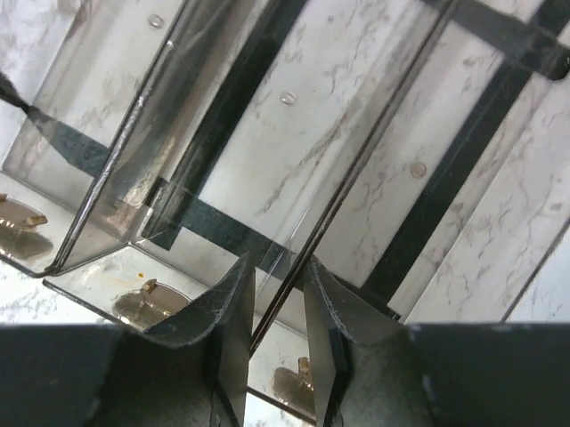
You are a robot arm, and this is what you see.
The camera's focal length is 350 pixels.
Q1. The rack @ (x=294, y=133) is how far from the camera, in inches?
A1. approx. 7.2 in

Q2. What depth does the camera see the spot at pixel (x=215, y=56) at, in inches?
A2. approx. 7.0 in

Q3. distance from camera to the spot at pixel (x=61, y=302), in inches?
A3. approx. 7.7 in

